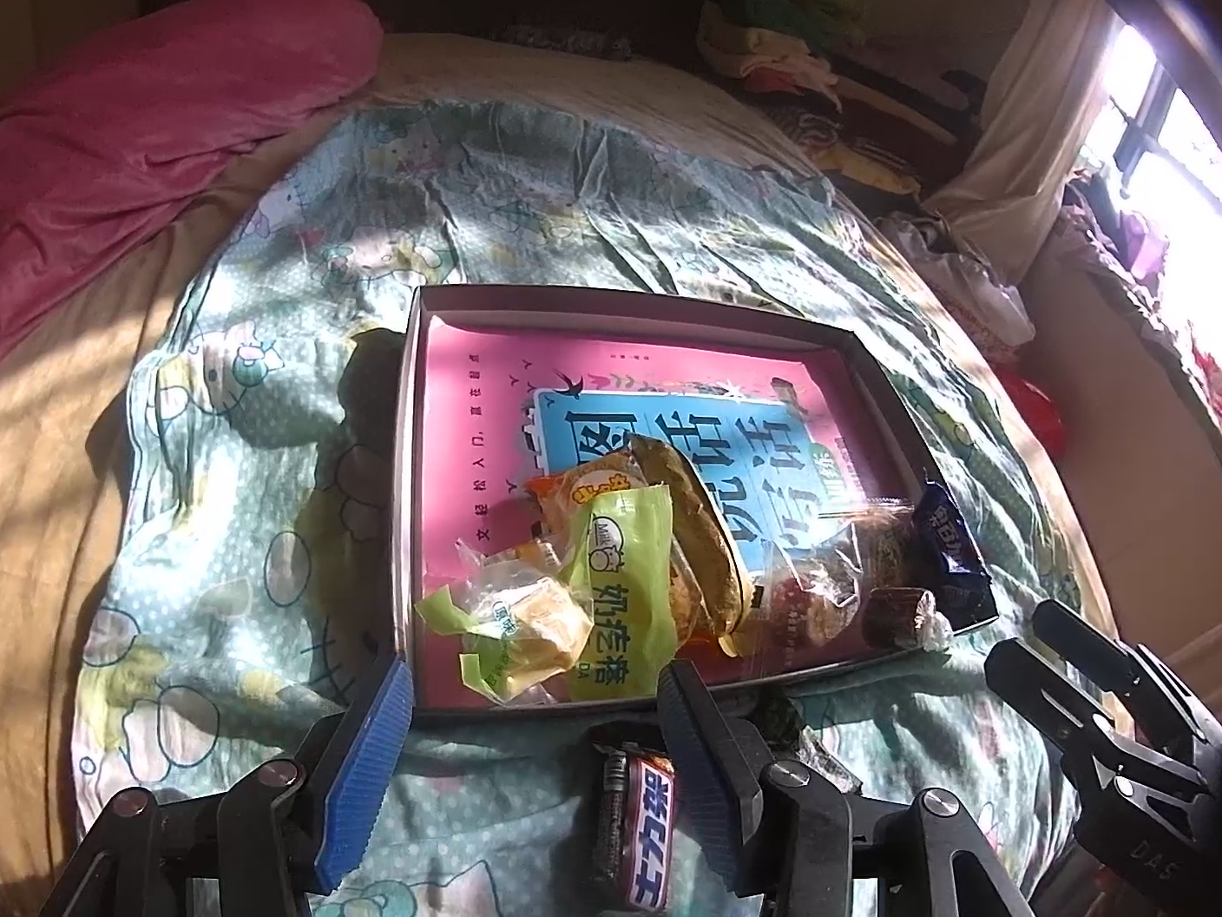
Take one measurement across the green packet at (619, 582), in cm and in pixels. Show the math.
True span ≈ 7.4 cm
Endpoints: (617, 490), (623, 698)
Apparent span = √((623 − 617)² + (698 − 490)²) = 208 px
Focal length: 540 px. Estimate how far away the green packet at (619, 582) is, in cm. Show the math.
Depth = focal length × true span / apparent span = 540 × 7.4 / 208 = 19.2 cm
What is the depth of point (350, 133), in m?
0.42
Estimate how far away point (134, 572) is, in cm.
17.0
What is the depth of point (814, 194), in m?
0.56
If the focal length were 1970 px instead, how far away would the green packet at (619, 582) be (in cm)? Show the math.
Depth = focal length × true span / apparent span = 1970 × 7.4 / 208 = 70.1 cm
